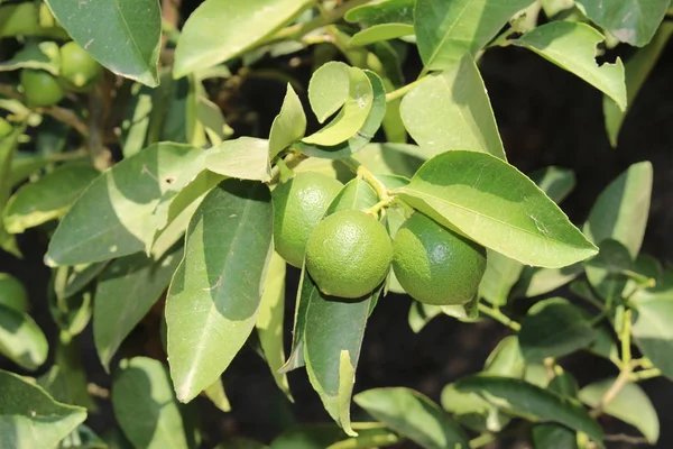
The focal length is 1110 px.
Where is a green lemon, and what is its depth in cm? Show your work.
Location: (301, 212)
Endpoints: (282, 256), (316, 173)
Apparent size = sqrt((316 - 282)**2 + (256 - 173)**2) = 90 px
Real size ~ 4.3 cm
Depth = focal length * real size / apparent size = 1110 * 4.3 / 90 = 53.0 cm
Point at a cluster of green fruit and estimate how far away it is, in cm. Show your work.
Location: (371, 246)
Endpoints: (275, 214), (479, 280)
Apparent size = sqrt((479 - 275)**2 + (280 - 214)**2) = 214 px
Real size ~ 10.0 cm
Depth = focal length * real size / apparent size = 1110 * 10.0 / 214 = 51.9 cm
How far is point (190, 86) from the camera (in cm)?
67.9
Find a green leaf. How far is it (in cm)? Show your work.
Location: (218, 283)
Endpoints: (184, 400), (247, 182)
Apparent size = sqrt((247 - 184)**2 + (400 - 182)**2) = 227 px
Real size ~ 11.1 cm
Depth = focal length * real size / apparent size = 1110 * 11.1 / 227 = 54.3 cm
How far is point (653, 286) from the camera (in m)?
0.74
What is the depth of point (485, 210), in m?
0.51
